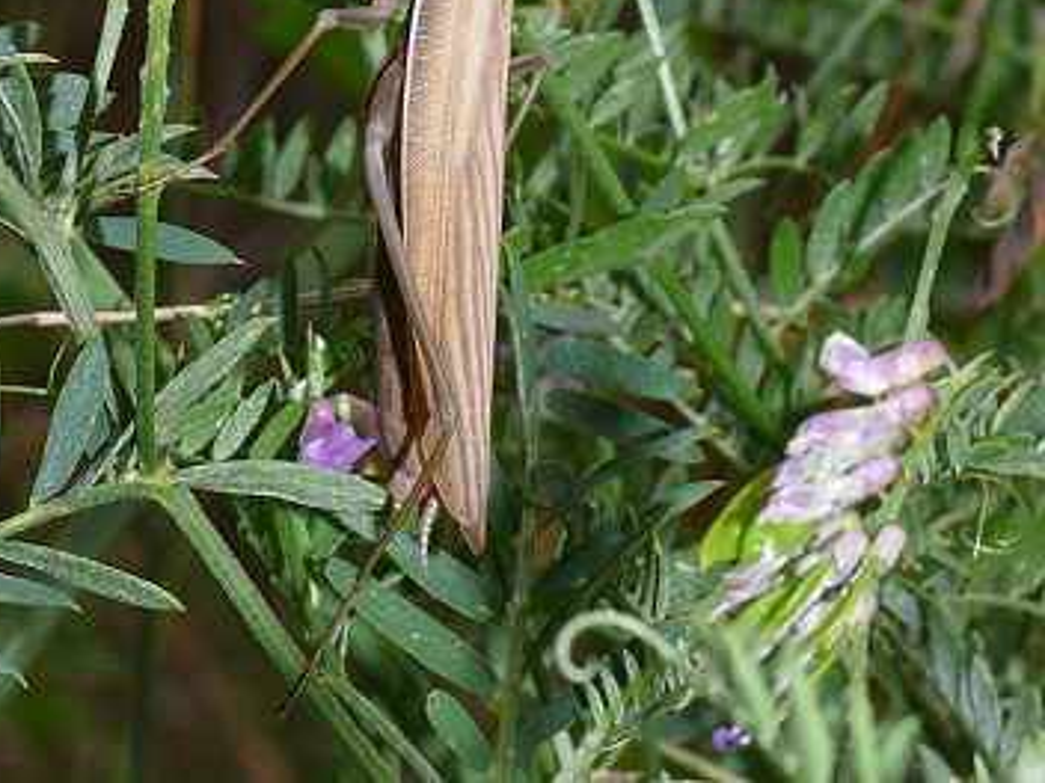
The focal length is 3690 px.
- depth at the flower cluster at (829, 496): 24.7 centimeters
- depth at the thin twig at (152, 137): 23.1 centimeters
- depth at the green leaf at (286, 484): 23.7 centimeters
